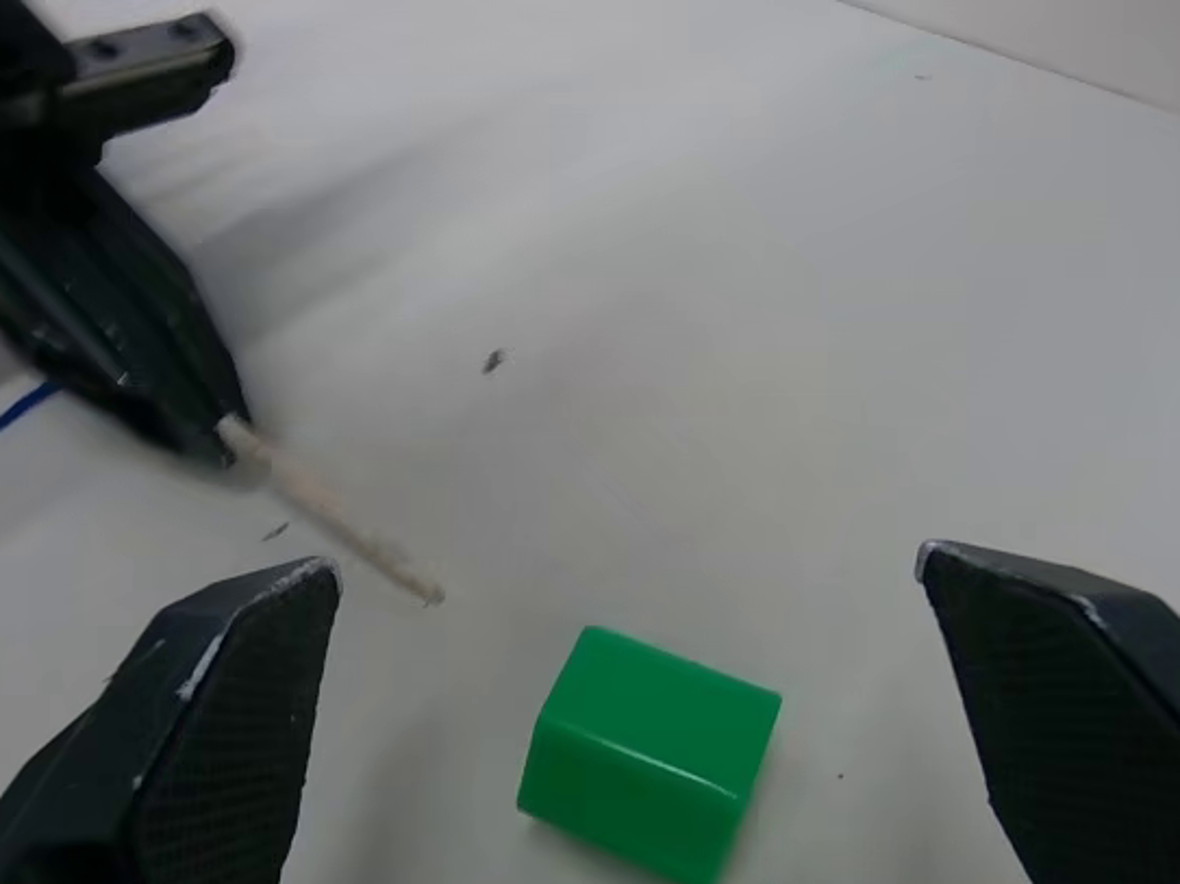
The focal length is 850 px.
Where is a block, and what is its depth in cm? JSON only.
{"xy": [648, 752], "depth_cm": 11.0}
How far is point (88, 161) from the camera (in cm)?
17.6
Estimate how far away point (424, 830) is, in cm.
12.3
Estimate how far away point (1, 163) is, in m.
0.164
